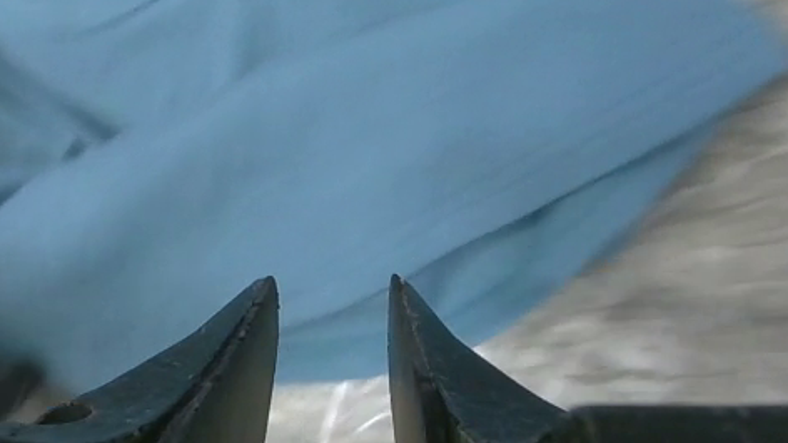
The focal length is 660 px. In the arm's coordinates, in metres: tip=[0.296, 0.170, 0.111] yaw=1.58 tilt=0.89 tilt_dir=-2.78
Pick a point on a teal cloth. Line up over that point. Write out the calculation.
Teal cloth: pixel (219, 52)
Going straight down, the gripper lands at: (434, 257)
Gap right in the image ≈ -0.096 m
Gap up in the image ≈ 0.079 m
Image right, in the arm's axes = (cos(yaw), sin(yaw)) = (cos(1.58), sin(1.58)) = (-0.009, 1.000)
Image up, in the arm's axes = (-sin(yaw), cos(yaw)) = (-1.000, -0.009)
Move = gap right × image right + gap up × image up = -0.096 × (-0.009, 1.000) + 0.079 × (-1.000, -0.009) = (-0.078, -0.097) m
Target = tip + move = (0.296, 0.170) + (-0.078, -0.097) = (0.218, 0.073) m
Length of the move = √((-0.078)² + (-0.097)²) = 0.124 m
Lined up to begin with (within 0.02 m)? 0.124 ≥ 0.02, so no
